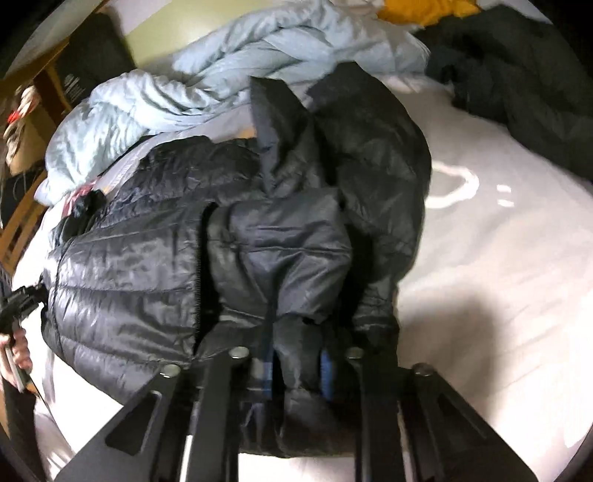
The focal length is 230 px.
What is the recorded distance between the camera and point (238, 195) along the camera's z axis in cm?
21.3

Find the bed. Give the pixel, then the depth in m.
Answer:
(411, 102), 0.290 m

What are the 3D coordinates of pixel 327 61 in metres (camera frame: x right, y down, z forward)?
(0.077, -0.465, 0.416)

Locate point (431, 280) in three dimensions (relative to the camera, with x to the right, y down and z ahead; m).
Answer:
(0.088, 0.020, 0.128)

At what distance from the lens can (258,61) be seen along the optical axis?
432mm

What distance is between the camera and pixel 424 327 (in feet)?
0.37

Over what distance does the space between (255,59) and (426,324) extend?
64.2cm

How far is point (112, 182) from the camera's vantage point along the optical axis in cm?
49.6

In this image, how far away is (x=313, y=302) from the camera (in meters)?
0.10

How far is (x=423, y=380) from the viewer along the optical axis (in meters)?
0.06

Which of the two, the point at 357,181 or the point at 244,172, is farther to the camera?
the point at 244,172

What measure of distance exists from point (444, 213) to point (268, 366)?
167mm

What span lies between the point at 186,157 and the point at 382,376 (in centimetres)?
34.9

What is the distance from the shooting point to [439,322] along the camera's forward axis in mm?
112

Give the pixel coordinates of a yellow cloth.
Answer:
(426, 9)

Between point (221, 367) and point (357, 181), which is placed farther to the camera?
point (357, 181)

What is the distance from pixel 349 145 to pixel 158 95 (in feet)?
1.87

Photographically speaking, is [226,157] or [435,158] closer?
[435,158]

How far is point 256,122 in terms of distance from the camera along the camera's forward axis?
6.26 inches
